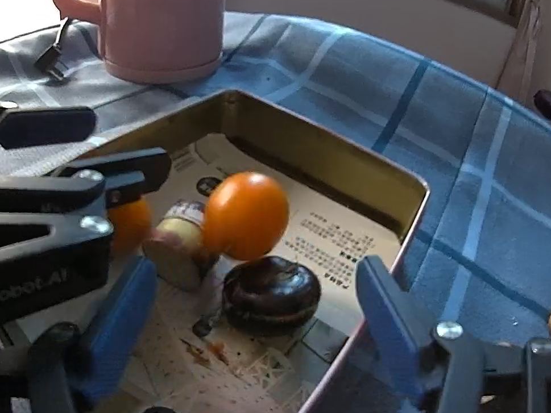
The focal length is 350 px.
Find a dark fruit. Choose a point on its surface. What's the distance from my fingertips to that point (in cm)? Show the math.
Where the fingertips would meet: at (255, 267), depth ~ 12.9 cm
Dark fruit: at (271, 296), depth ~ 13.2 cm
Forward = object depth - fingertip depth = 13.2 - 12.9 = 0.3 cm
Right of the fingertips ~ 0.6 cm
Down from the fingertips ~ 1.4 cm
Straight-line distance = sqrt(forward**2 + right**2 + down**2) = sqrt(0.3**2 + 0.6**2 + 1.4**2) = 1.6 cm
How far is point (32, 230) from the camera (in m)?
0.069
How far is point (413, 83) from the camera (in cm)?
32.4
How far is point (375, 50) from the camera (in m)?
0.353
